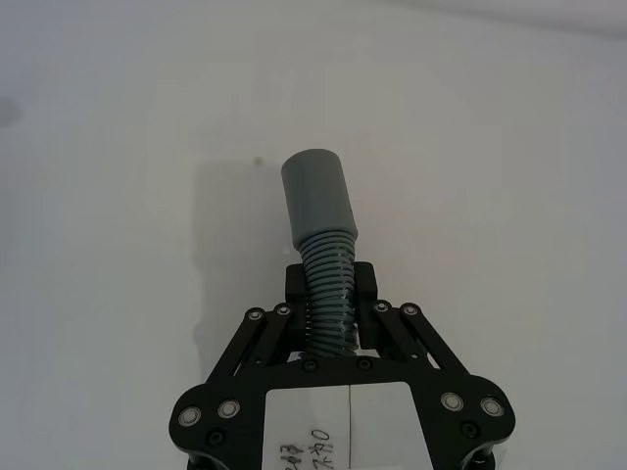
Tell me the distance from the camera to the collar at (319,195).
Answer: 16.8 cm
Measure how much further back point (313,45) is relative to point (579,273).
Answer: 3.5 cm
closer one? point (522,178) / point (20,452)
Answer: point (20,452)
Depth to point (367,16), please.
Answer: 21.6 cm
